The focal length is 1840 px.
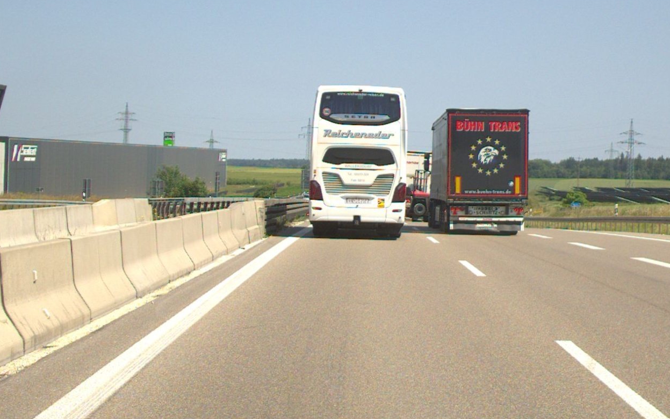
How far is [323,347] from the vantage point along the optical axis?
16342 mm

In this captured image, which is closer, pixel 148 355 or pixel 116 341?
pixel 148 355

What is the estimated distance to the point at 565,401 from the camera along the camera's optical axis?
41.2 feet

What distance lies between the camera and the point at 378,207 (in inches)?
1837

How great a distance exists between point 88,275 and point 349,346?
383 cm

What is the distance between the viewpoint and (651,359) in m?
15.4

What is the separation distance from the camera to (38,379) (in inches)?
532

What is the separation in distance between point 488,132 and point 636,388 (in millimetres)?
43425

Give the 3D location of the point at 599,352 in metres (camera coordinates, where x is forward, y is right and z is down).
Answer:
(16.04, 2.31, 1.24)

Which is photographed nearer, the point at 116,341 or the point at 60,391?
the point at 60,391

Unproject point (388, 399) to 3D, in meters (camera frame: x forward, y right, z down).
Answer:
(12.60, 0.37, 1.29)

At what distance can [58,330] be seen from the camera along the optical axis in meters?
16.5

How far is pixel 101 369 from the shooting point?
14203mm

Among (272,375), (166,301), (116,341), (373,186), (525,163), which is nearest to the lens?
(272,375)

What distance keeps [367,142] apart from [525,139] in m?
11.2

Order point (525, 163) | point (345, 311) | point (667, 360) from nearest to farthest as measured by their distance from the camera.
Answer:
point (667, 360)
point (345, 311)
point (525, 163)

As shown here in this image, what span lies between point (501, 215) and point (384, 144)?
11.0 m

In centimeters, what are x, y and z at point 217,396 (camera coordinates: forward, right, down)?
(1257, -80, 127)

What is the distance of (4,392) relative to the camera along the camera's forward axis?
1274 cm

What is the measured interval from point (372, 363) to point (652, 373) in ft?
7.41

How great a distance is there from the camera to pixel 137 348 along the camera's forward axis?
1590 centimetres

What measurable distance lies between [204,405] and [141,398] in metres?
0.57

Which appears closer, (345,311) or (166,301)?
(345,311)
